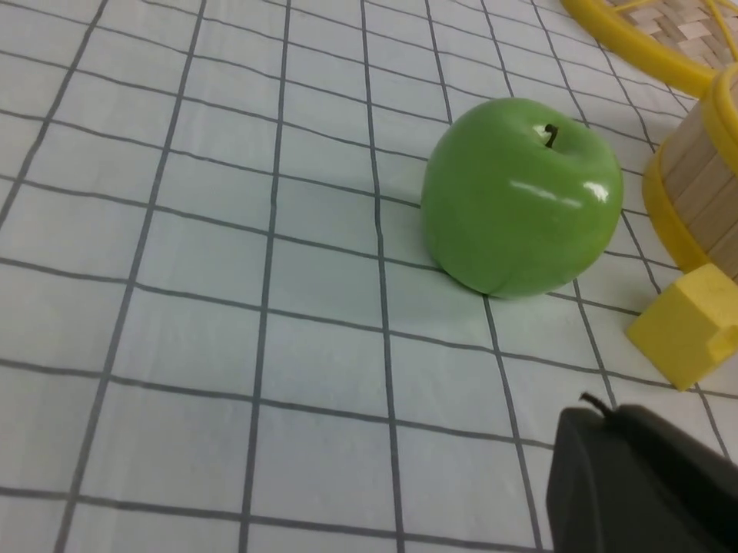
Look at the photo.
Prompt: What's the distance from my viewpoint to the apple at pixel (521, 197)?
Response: Roughly 0.254 m.

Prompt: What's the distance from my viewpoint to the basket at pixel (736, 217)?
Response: Roughly 0.331 m.

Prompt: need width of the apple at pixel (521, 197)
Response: Somewhere near 0.077 m.

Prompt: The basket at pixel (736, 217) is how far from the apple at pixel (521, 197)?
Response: 0.145 m

